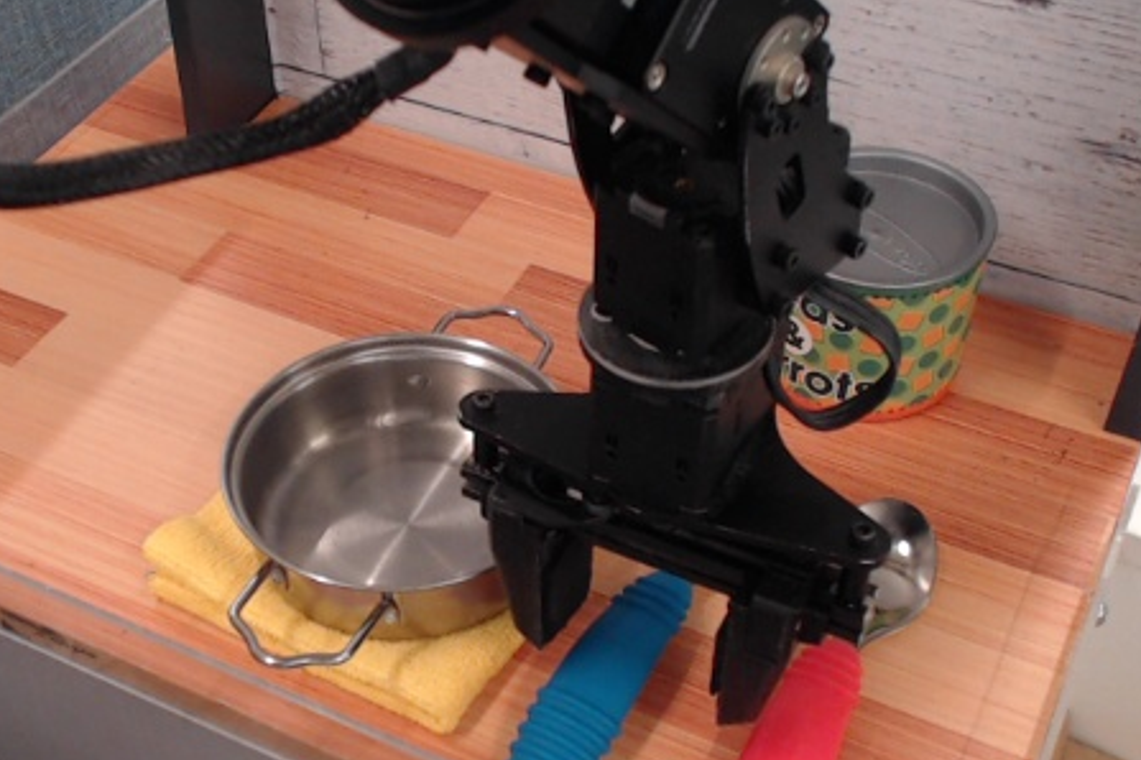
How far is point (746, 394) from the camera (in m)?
0.332
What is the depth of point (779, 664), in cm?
34.7
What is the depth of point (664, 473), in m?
0.330
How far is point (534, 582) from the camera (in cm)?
37.3
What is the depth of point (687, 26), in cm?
23.6
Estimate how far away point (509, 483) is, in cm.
36.5
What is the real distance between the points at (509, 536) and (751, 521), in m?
0.061
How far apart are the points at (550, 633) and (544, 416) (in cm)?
6.3
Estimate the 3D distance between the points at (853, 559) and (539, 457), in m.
0.073
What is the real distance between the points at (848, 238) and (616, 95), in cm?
9.2
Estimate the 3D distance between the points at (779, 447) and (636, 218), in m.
0.083
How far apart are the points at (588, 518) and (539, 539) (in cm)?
1.2
